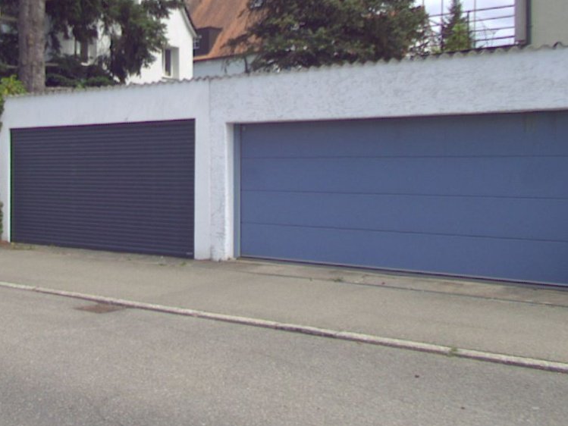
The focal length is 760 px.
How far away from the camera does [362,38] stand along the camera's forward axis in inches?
901

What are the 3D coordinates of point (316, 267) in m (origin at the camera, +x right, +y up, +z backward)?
(0.45, -0.80, -12.04)

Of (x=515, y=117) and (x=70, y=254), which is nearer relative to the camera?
(x=515, y=117)

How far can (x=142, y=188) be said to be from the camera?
13268mm

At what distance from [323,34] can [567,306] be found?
1176cm

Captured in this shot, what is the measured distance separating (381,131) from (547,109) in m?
2.23

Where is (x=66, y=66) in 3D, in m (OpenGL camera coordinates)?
(-6.19, 4.08, -20.83)

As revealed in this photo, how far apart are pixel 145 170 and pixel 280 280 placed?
3.47 meters

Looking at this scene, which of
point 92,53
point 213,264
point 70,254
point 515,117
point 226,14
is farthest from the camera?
point 226,14

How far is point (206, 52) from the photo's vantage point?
132 feet

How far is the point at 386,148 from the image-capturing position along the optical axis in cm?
1142

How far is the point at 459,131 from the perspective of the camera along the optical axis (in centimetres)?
1096

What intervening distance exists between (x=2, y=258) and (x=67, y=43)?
10.4 meters

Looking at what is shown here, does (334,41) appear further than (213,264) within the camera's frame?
Yes

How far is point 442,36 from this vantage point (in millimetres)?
19743

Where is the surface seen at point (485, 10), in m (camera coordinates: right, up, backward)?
(4.36, 4.37, -17.76)

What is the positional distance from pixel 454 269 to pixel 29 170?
8282 millimetres

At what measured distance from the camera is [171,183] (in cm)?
1301

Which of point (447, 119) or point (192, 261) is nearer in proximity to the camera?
point (447, 119)

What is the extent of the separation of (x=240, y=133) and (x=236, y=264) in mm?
2115

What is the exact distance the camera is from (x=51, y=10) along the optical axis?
2073 cm

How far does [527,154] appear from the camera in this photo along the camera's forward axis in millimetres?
10551

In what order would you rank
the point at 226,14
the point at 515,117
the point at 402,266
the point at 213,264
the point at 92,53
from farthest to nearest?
the point at 226,14
the point at 92,53
the point at 213,264
the point at 402,266
the point at 515,117
